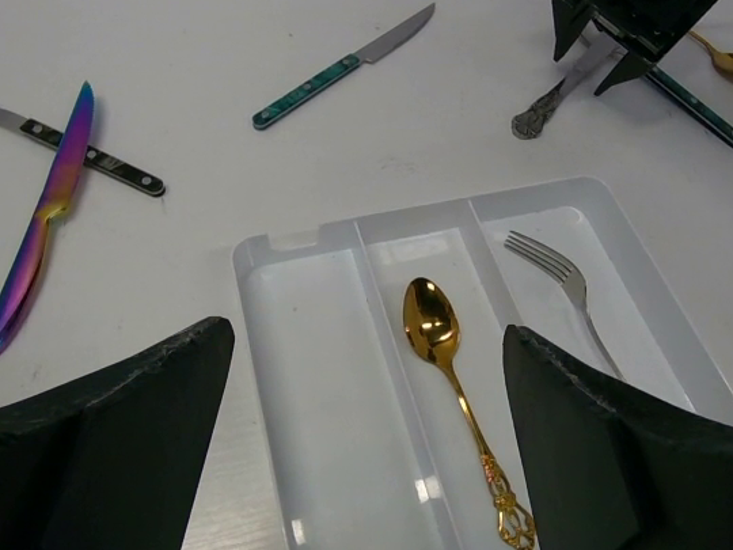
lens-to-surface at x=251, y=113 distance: 43 centimeters.
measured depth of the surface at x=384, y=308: 33 centimeters.
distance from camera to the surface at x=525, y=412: 12 centimeters.
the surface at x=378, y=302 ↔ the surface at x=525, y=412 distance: 21 centimeters.
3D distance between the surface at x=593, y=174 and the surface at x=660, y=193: 6 centimeters.
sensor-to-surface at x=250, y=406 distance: 31 centimeters.
